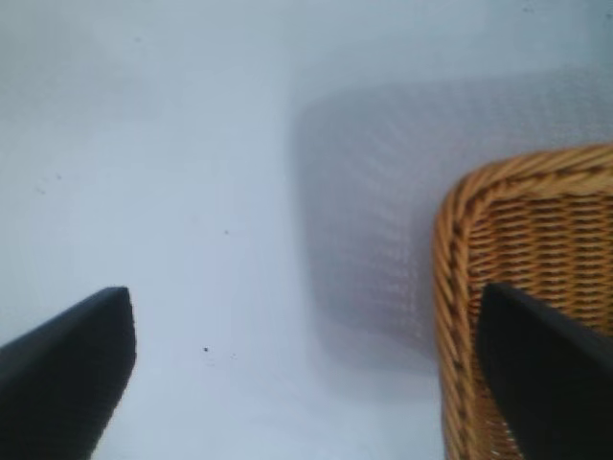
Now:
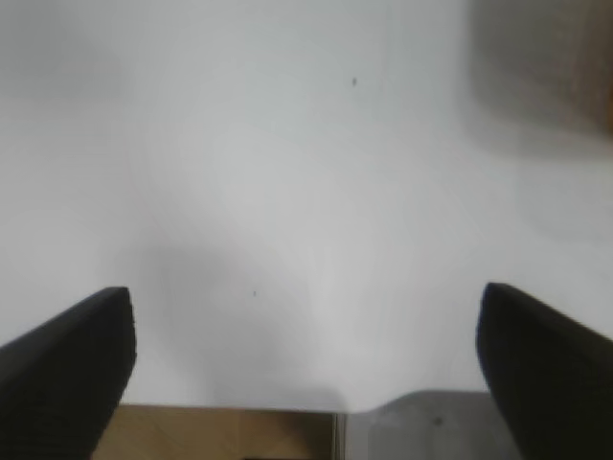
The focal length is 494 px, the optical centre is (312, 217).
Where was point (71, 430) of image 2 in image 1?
on the gripper
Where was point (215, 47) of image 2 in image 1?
hidden
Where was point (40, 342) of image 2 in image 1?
on the gripper
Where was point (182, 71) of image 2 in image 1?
hidden
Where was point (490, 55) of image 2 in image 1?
[334, 328]
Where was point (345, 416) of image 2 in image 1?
out of view
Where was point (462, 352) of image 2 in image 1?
out of view
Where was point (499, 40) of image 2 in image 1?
[341, 315]
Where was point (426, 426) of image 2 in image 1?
out of view
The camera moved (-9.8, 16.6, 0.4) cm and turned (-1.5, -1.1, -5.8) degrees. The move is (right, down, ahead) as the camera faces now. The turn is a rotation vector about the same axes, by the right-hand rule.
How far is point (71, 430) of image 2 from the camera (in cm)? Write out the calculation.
Match in image 1: it moves with the camera, so can't triangulate
Estimated depth ≈ 9.4 cm
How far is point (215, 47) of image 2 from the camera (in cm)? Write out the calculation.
Match in image 1: hidden, so can't triangulate
Estimated depth ≈ 30.6 cm
